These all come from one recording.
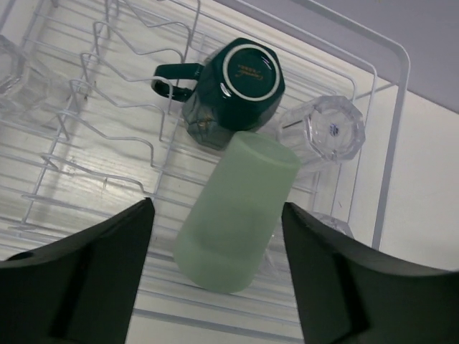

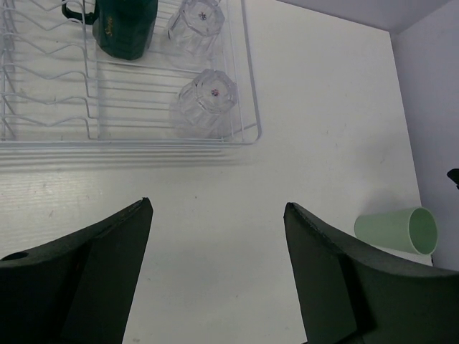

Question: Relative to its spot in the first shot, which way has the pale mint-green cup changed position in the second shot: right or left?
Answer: right

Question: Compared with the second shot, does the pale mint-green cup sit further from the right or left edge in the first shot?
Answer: right

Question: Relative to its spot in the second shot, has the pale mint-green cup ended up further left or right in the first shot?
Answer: left

